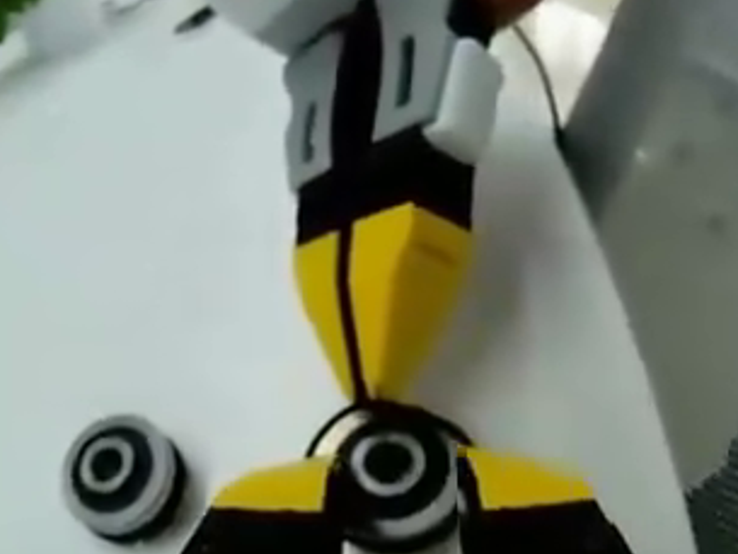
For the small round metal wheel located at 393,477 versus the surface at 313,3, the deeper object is the surface at 313,3.
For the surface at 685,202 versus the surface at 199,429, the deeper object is the surface at 685,202.
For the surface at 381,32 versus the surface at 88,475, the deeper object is the surface at 381,32.
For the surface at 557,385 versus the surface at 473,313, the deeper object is the surface at 473,313.
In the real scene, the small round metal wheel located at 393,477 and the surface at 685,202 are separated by 6.8 inches, point to point.
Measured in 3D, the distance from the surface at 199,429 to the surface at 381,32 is 5.9 inches.
